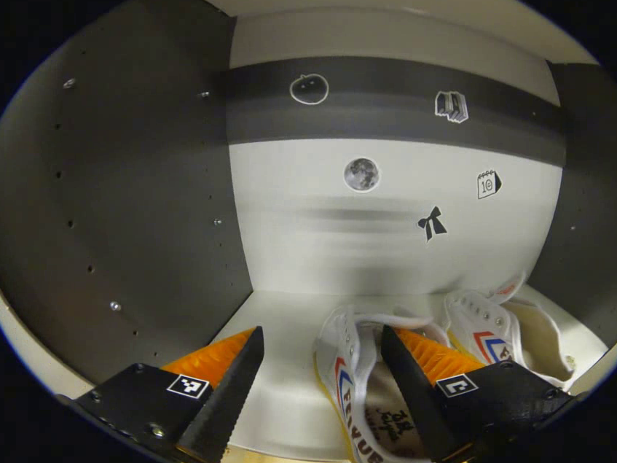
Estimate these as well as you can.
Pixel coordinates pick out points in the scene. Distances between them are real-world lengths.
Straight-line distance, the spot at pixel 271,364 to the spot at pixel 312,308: 121 mm.
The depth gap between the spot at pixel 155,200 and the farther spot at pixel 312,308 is 150 mm.
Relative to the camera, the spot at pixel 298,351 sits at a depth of 215 mm.
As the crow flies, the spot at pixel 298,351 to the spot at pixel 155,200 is 210 mm.
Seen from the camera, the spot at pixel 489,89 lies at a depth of 165 mm.
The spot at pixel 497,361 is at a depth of 103 mm.
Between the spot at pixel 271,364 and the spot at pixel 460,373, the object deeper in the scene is the spot at pixel 271,364.
